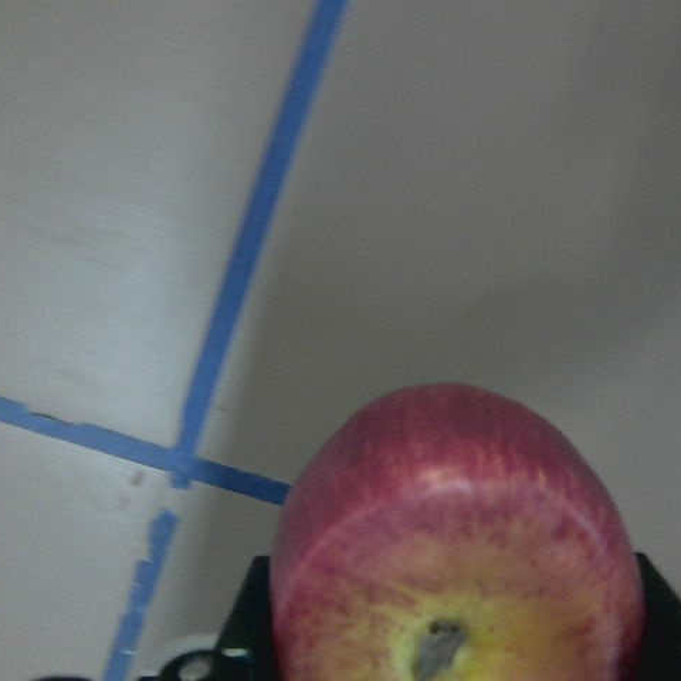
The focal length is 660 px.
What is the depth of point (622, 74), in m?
0.228
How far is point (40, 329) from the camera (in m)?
0.244
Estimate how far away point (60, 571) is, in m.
0.266
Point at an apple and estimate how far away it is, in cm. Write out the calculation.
Location: (456, 539)
Opposite edges: (278, 532), (626, 532)
Apparent size = 626 - 278 = 348 px
Actual size ~ 7.7 cm
Distance = focal length * actual size / apparent size = 660 * 7.7 / 348 = 14.6 cm
